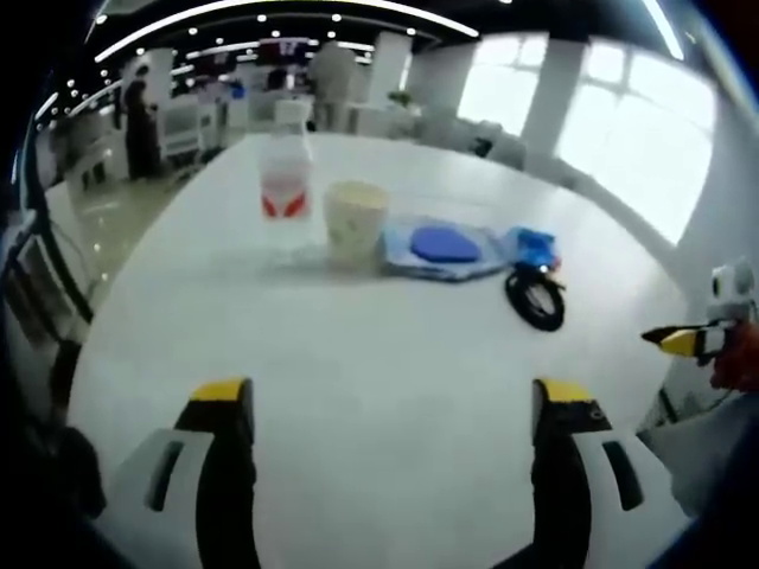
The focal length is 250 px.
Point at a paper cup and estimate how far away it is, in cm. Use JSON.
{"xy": [354, 204], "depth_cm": 23.6}
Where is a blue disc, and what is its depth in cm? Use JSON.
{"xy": [435, 243], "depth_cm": 34.0}
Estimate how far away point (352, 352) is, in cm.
20.7
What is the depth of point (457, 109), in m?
3.724
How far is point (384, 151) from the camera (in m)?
0.764
